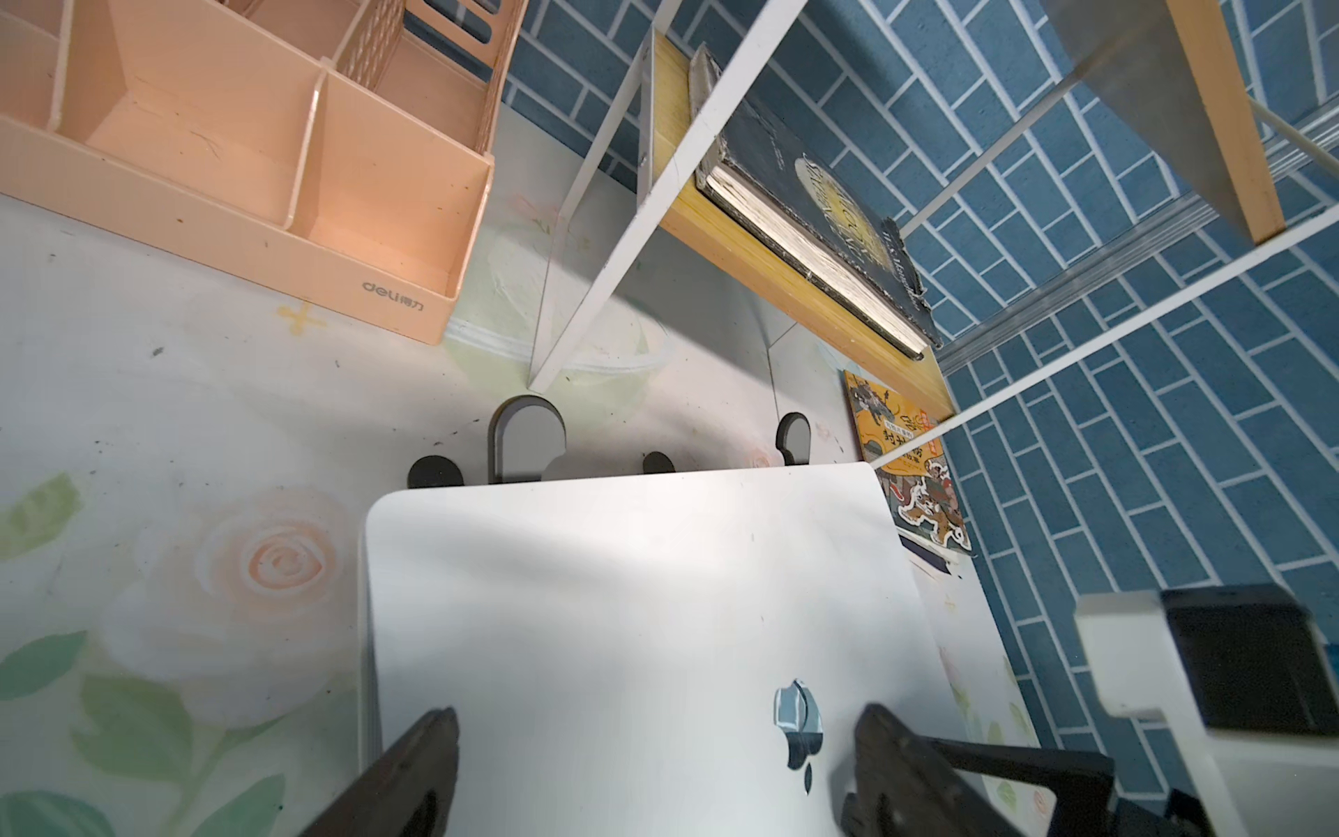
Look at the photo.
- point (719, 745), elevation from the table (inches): 4.5
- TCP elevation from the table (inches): 7.1
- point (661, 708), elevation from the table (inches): 4.5
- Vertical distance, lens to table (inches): 10.5
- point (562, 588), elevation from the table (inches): 4.6
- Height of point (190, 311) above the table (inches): 0.0
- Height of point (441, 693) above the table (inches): 4.7
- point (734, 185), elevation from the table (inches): 6.9
